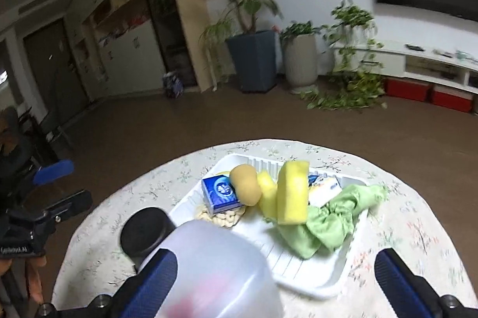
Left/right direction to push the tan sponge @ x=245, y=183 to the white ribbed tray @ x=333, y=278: right.
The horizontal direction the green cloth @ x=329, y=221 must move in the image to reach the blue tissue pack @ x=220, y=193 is left.
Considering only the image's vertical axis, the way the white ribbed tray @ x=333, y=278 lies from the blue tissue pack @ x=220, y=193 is down.
